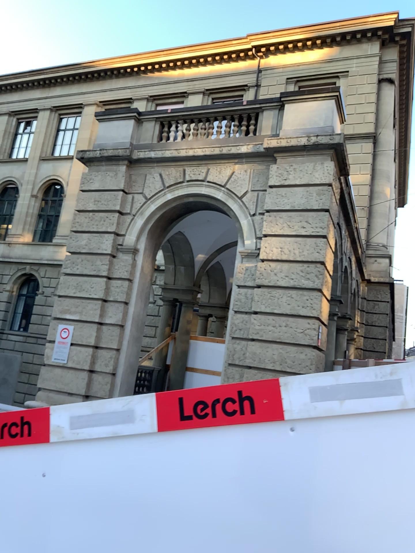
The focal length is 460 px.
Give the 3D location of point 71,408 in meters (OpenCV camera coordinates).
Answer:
(-0.57, 0.58, 1.94)

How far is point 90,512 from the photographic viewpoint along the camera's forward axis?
1.82m

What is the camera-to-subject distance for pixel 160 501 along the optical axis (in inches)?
68.2

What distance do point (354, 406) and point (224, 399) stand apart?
46 centimetres

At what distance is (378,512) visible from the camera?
148 centimetres

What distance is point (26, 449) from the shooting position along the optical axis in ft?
6.51

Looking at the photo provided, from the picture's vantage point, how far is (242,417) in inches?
66.7

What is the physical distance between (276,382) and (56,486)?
1.02 m

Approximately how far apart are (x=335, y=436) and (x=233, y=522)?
0.47 metres

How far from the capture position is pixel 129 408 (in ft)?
6.04

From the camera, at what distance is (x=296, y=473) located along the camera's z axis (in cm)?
160

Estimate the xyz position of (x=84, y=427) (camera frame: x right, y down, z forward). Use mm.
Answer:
(-503, 646, 1894)

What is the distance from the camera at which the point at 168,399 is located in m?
1.81

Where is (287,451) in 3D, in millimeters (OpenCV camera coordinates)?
(284, 637, 1622)

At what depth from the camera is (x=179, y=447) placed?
5.76 feet
